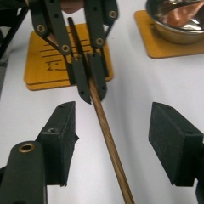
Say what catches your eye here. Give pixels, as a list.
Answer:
- wooden chopstick (106, 131)

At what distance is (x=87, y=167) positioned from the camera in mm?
222

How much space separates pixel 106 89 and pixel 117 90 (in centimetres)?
12.5

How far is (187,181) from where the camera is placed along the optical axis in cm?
7.7

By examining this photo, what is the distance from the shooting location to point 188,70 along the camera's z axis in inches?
11.68

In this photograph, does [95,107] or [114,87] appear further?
[114,87]

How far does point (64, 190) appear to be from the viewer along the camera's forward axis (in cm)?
20.8

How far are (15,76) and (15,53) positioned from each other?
60mm

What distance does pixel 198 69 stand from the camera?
297mm

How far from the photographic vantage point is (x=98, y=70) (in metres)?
0.15

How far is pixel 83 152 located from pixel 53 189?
0.05 m

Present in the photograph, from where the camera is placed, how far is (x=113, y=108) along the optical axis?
265mm

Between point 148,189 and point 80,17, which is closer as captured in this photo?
point 148,189

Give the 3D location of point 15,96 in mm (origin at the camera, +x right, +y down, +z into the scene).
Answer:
(-135, -9, 284)

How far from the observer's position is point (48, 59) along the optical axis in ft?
1.03

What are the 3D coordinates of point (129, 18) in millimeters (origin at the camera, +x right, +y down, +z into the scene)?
(56, -172, 381)

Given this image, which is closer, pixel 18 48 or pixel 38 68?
pixel 38 68

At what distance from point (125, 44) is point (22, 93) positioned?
197 millimetres
